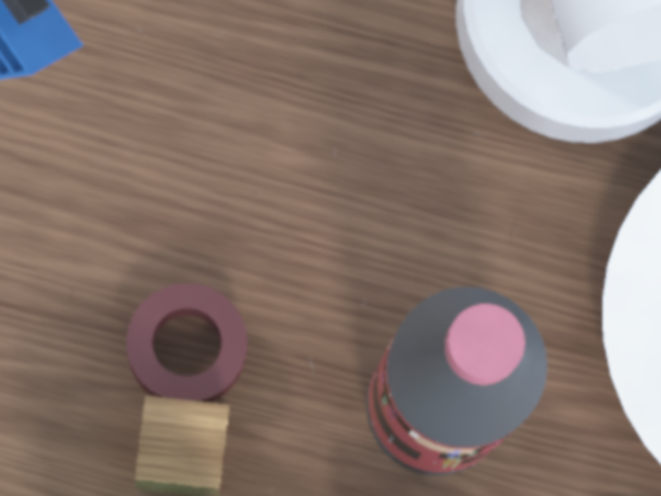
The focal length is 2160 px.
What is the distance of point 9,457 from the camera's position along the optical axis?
998 millimetres

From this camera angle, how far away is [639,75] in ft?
3.352

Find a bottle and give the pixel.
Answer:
[456, 381]

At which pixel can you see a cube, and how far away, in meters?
(182, 447), 0.966 meters

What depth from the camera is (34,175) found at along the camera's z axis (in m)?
1.027

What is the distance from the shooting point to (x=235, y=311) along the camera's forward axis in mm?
1000

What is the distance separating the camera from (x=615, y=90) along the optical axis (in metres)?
1.019

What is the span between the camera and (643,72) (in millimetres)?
1022
